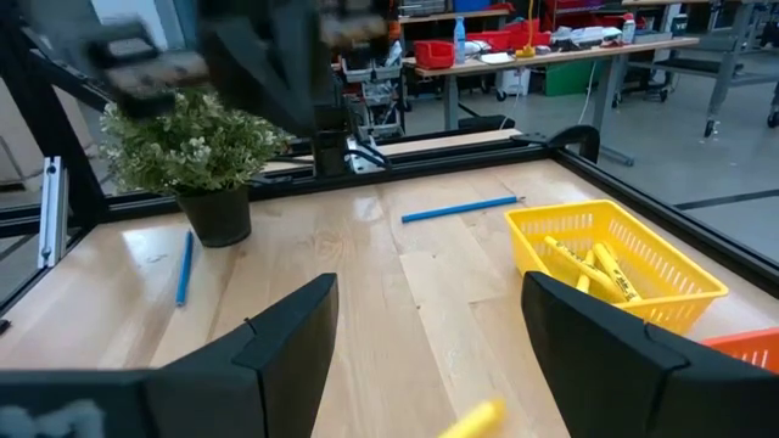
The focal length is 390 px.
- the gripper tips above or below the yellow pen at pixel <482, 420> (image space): above
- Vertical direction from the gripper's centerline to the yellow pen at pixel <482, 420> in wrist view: down
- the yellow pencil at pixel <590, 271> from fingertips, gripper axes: right 17.0 centimetres, down 11.3 centimetres, forward 21.9 centimetres
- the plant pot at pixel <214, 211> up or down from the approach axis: down
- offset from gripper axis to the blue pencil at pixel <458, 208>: right 7.8 centimetres, down 11.5 centimetres
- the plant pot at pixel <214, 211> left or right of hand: left
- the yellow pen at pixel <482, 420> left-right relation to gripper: right
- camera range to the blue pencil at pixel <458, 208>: 52.4 centimetres
